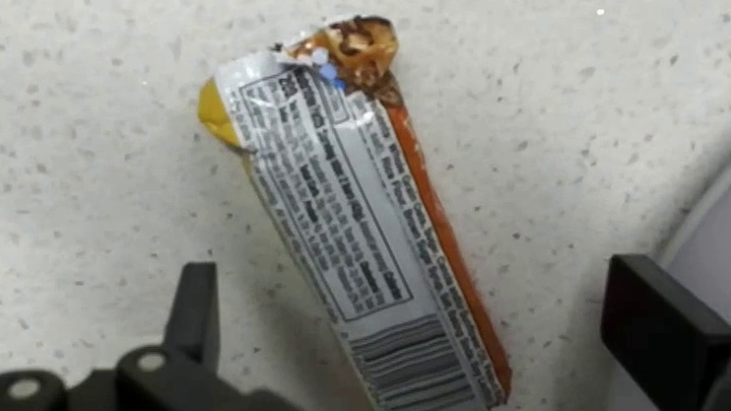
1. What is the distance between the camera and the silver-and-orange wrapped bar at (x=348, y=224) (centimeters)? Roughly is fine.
18 cm
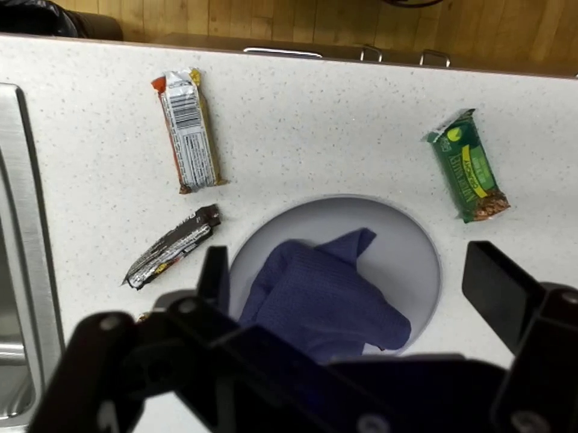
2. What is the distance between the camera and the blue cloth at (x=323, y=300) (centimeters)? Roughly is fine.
47 cm
